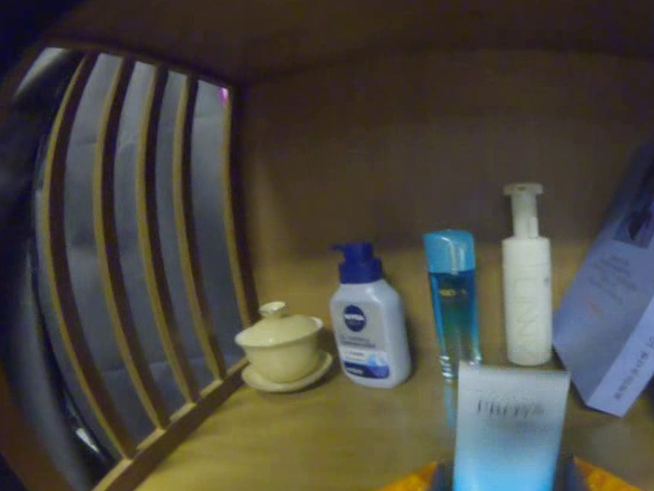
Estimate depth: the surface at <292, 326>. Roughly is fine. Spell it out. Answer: thirty-two centimetres
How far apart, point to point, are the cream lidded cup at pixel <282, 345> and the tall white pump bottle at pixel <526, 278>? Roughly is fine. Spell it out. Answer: twenty centimetres
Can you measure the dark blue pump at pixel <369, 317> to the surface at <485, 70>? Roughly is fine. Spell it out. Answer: twenty-seven centimetres
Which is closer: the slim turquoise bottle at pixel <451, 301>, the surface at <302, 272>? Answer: the slim turquoise bottle at pixel <451, 301>
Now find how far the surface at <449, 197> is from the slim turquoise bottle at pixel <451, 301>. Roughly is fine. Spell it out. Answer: twelve centimetres
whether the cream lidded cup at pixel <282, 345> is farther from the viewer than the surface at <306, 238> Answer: nope
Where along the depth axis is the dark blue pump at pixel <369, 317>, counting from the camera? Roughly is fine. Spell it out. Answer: twenty-eight centimetres
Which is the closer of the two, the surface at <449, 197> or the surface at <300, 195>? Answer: the surface at <449, 197>
